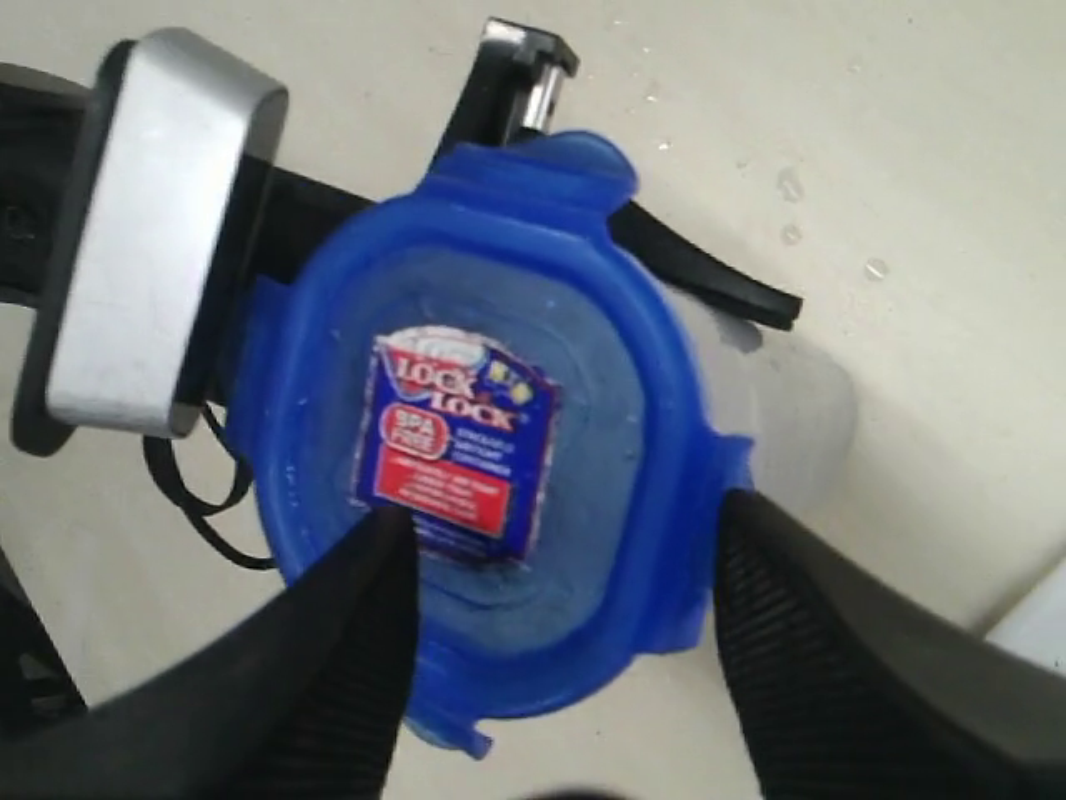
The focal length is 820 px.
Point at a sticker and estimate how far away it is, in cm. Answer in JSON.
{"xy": [457, 432], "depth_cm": 13.4}
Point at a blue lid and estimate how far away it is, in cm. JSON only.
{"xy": [475, 365], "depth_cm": 13.3}
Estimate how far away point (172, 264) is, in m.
0.146
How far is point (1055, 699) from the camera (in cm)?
6.4
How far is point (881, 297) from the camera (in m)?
0.272
